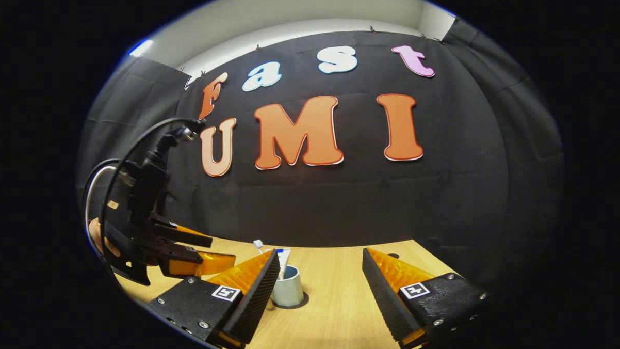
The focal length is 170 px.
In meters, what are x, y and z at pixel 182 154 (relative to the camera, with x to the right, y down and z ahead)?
(-0.872, -0.163, 0.862)

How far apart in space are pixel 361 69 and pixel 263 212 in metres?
0.818

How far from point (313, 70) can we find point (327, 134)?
36.9cm

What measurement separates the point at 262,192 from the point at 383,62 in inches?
33.60

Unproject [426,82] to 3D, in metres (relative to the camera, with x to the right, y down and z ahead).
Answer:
(0.487, -0.458, 0.459)

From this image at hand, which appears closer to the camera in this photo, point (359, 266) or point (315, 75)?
point (359, 266)

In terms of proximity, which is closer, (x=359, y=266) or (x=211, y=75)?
(x=359, y=266)

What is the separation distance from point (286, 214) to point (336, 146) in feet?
1.176

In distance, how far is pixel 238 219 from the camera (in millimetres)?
714

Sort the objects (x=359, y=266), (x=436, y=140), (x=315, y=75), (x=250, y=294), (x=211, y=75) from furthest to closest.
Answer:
1. (x=211, y=75)
2. (x=315, y=75)
3. (x=436, y=140)
4. (x=359, y=266)
5. (x=250, y=294)

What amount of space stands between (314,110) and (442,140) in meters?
0.514

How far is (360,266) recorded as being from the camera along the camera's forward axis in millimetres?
407

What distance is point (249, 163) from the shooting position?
2.248ft

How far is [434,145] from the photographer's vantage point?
1.554ft

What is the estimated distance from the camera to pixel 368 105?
539mm

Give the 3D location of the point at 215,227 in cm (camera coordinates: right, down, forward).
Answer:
(-53.0, 32.7, 76.6)

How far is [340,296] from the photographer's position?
26.7cm

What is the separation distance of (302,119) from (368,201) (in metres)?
0.425

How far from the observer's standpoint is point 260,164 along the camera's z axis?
666mm

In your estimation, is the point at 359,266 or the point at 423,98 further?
the point at 423,98

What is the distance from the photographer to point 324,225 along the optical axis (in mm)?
601

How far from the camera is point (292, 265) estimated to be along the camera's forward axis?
0.464m

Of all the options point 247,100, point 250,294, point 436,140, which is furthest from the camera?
point 247,100
